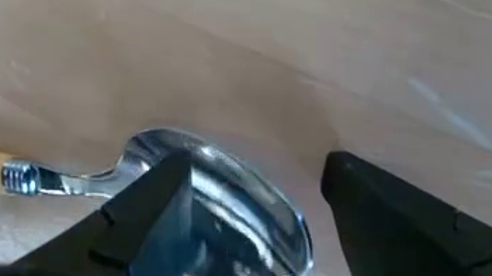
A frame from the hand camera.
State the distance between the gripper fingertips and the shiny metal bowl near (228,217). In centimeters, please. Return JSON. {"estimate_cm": 1.5}
